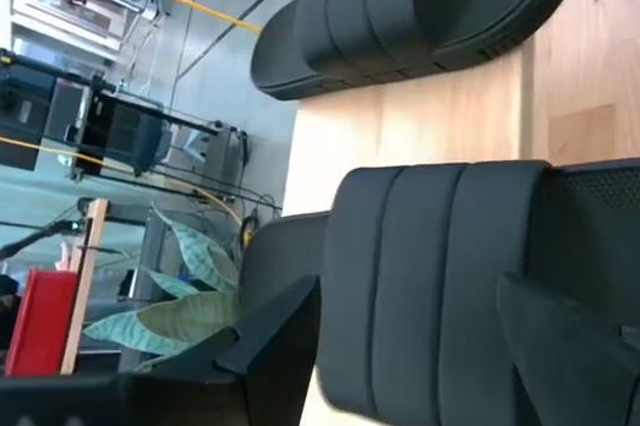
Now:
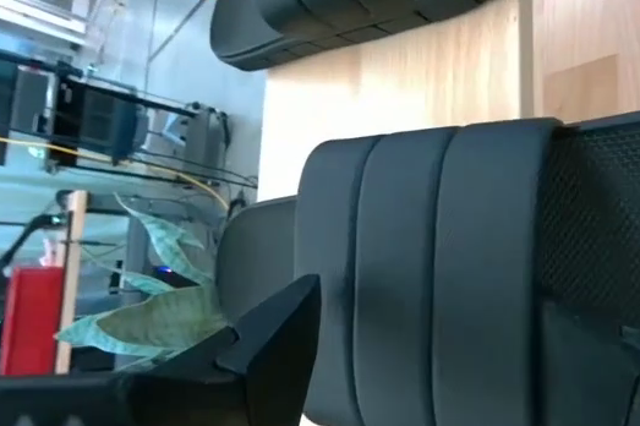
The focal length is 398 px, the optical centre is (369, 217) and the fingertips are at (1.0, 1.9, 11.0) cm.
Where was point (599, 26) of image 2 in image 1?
[600, 77]
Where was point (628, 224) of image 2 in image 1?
[607, 250]
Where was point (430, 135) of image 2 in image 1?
[444, 168]
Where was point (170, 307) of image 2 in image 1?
[196, 308]
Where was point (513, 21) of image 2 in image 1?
[517, 76]
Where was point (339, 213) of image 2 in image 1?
[367, 229]
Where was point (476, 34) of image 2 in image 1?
[486, 85]
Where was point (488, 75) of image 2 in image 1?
[494, 121]
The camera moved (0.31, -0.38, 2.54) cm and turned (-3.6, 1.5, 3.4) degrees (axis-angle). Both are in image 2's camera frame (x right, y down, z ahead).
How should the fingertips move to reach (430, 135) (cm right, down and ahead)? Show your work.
Same point in image 1: (444, 168)
Lens distortion: small
Without the rotation = (444, 168) rotated by (3.6, -1.5, -3.4) degrees = (430, 139)
Parallax in y = 139 - 135 = 4 px, too small to triangulate
Estimated depth ≈ 10.6 cm
Right of the camera = (x - centre x) × depth / focal length = (430 - 369) × 10.6 / 398 = 1.6 cm
Down from the camera = (y - centre y) × depth / focal length = (135 - 217) × 10.6 / 398 = -2.2 cm
Offset = (right, down, depth) - fingertips = (1.6, -2.2, 10.6) - (1.0, 1.9, 11.0) = (0.6, -4.1, -0.4) cm
Between the fingers? no
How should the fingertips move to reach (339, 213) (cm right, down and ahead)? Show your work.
Same point in image 1: (367, 229)
Lens distortion: small, but the point shifts too little to triangulate reliably
Estimated depth ≈ 11.7 cm
Right of the camera = (x - centre x) × depth / focal length = (339 - 369) × 11.7 / 398 = -0.9 cm
Down from the camera = (y - centre y) × depth / focal length = (213 - 217) × 11.7 / 398 = -0.1 cm
Offset = (right, down, depth) - fingertips = (-0.9, -0.1, 11.7) - (1.0, 1.9, 11.0) = (-1.9, -2.0, 0.7) cm
Between the fingers? maybe
